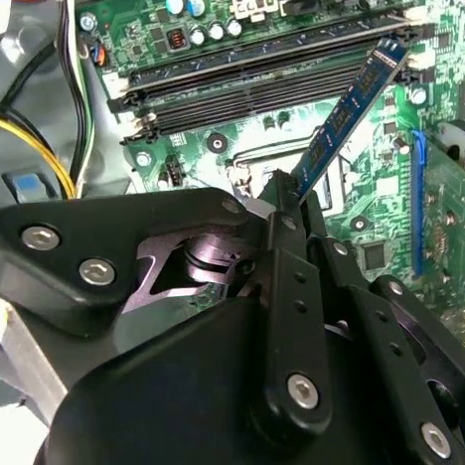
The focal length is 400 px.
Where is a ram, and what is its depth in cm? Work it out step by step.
Pixel: (349, 109)
Opposite edges: (297, 180), (399, 43)
Apparent size = √((399 - 297)² + (180 - 43)²) = 171 px
Physical size ≈ 6.2 cm
Depth = focal length × physical size / apparent size = 400 × 6.2 / 171 = 14.5 cm
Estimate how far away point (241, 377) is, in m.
0.071
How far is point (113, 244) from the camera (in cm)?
8.0
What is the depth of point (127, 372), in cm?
6.2
